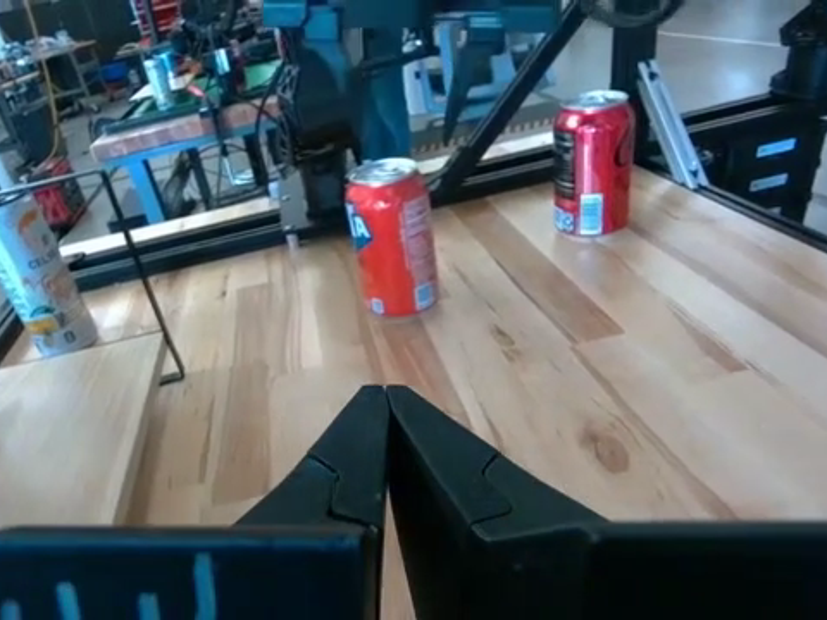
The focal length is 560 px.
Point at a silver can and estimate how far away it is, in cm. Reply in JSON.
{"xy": [6, 217], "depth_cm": 47.3}
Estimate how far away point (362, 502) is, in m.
0.062
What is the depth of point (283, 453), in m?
0.369
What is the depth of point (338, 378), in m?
0.426
